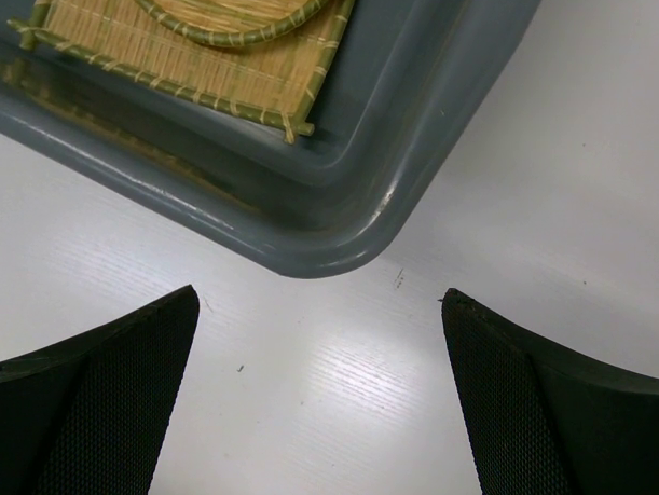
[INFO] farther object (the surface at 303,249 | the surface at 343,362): The surface at 343,362.
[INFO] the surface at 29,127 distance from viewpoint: 19.2 cm.
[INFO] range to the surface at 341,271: 19.8 cm.
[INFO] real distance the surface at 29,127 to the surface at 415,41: 24.0 cm.
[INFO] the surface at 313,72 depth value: 29.8 cm.
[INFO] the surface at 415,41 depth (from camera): 29.4 cm.
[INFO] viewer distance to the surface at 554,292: 33.4 cm.
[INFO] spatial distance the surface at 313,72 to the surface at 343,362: 23.1 cm.
